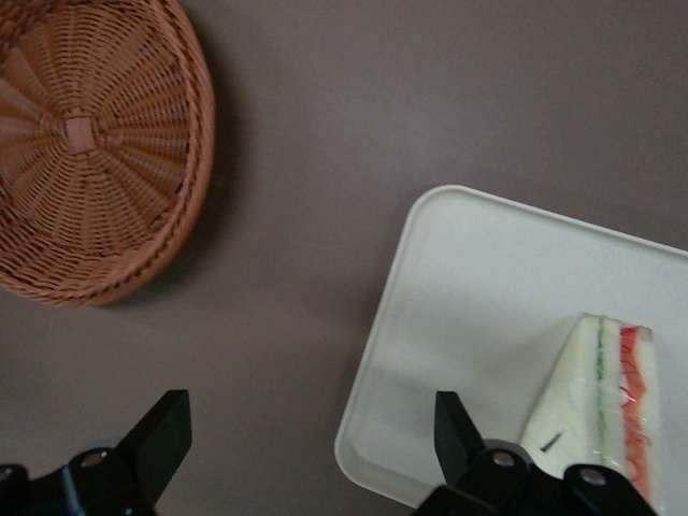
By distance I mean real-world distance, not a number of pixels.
Straight-line distance, the point at 442,399 to the point at 238,149: 28.6 cm.
The distance from the camera to the point at 238,149 exceeds that to the point at 442,399 by 21.5 cm.
Between the point at 559,377 and the point at 72,371, the lens is nearest to the point at 559,377.
The image puts the point at 615,266 at a depth of 30.6 cm.
From the lens, the point at 435,148 is about 32.3 cm away.
The real-world distance between the point at 26,378 and the point at 559,377 is approximately 51.1 cm.
From the viewpoint of this photo, the point at 26,378 is 43.4 cm away.
